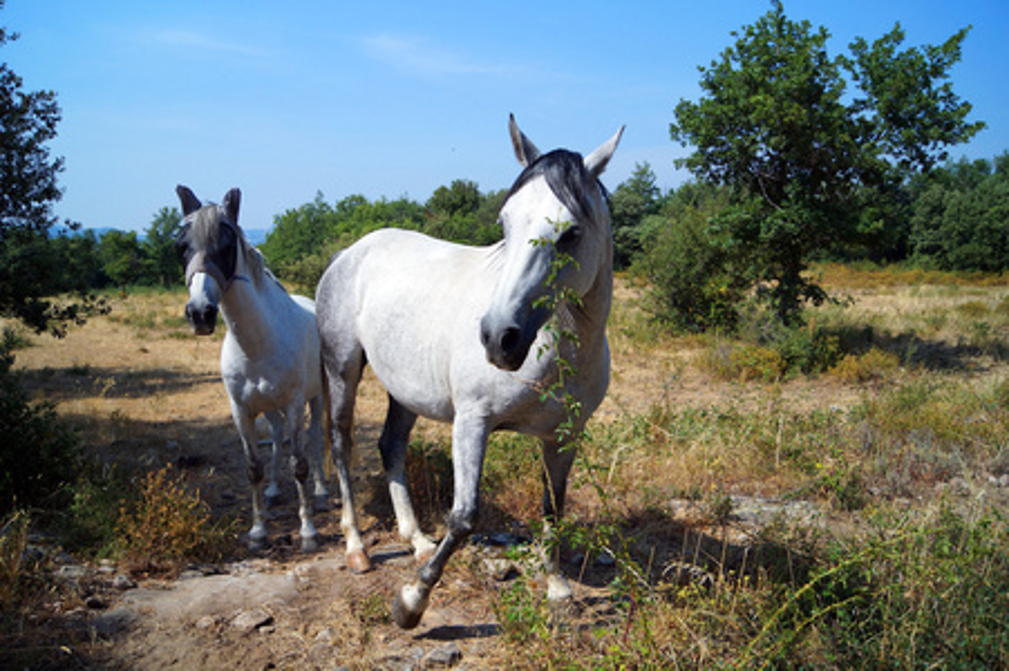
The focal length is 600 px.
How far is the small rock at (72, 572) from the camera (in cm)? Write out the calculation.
Opposite edges: (52, 572), (88, 575)
Actual span ~ 20.5 cm
Span in the image = sqrt((88 - 52)**2 + (575 - 572)**2) = 36 px
Distance from the camera = focal length * actual span / span in the image = 600 * 20.5 / 36 = 341.7 cm
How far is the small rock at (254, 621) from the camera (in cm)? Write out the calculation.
Opposite edges: (229, 622), (272, 617)
Actual span ~ 22.4 cm
Span in the image = sqrt((272 - 229)**2 + (622 - 617)**2) = 43 px
Distance from the camera = focal length * actual span / span in the image = 600 * 22.4 / 43 = 312.6 cm
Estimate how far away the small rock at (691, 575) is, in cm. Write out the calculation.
Opposite edges: (662, 570), (714, 581)
Actual span ~ 31.4 cm
Span in the image = sqrt((714 - 662)**2 + (581 - 570)**2) = 53 px
Distance from the camera = focal length * actual span / span in the image = 600 * 31.4 / 53 = 355.5 cm
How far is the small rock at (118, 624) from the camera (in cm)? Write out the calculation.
Opposite edges: (93, 630), (137, 613)
Actual span ~ 23.7 cm
Span in the image = sqrt((137 - 93)**2 + (630 - 613)**2) = 47 px
Distance from the camera = focal length * actual span / span in the image = 600 * 23.7 / 47 = 302.6 cm
